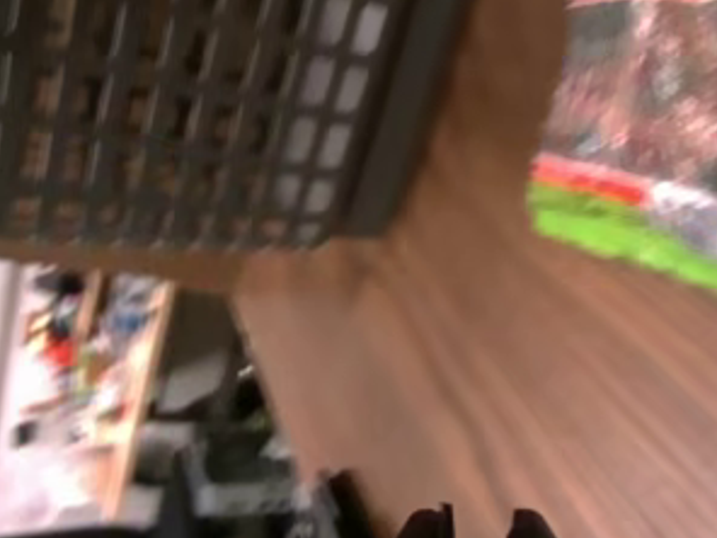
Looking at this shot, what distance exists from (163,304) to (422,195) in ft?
4.860

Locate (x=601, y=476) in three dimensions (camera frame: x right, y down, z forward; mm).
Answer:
(94, 80, 293)

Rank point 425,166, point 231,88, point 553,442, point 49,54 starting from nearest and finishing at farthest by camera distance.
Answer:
point 553,442, point 49,54, point 231,88, point 425,166

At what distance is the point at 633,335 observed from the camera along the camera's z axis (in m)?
0.288

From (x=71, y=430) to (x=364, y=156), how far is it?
72.60 inches

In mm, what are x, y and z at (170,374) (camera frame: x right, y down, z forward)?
(-540, 310, 2429)

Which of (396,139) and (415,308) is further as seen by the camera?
(396,139)

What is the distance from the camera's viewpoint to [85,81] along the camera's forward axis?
413 millimetres

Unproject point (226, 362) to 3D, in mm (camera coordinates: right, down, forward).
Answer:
(-390, 284, 2492)

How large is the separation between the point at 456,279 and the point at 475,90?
0.106 metres

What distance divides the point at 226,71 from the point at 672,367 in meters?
0.284

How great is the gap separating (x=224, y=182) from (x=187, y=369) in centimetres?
206.2

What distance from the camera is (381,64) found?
466mm

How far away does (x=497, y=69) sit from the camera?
1.356ft

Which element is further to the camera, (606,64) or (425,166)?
(425,166)

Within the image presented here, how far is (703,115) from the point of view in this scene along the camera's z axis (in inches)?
9.26

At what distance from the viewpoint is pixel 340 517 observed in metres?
0.480

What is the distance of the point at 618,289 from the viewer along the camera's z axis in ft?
0.980

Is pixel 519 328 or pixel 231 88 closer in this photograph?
pixel 519 328

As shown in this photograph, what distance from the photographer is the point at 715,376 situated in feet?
0.811

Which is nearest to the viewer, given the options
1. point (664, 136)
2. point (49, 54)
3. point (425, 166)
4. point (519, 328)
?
point (664, 136)

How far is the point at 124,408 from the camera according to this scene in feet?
6.564

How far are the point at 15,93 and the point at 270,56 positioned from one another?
0.125m
